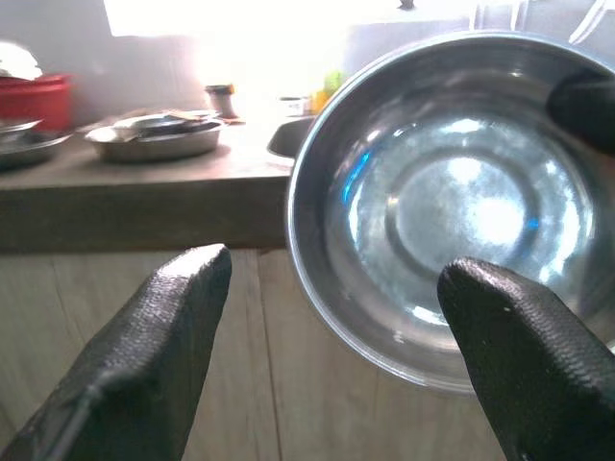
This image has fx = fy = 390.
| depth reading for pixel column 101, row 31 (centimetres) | 90.0 |
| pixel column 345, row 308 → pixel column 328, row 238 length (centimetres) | 3.7 |
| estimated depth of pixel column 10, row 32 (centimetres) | 90.8 |
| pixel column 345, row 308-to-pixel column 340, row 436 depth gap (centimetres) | 44.8 |
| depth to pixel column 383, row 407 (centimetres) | 60.2 |
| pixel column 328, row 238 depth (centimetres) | 20.3 |
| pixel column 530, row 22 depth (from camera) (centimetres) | 86.8 |
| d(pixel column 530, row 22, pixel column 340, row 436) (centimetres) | 94.5 |
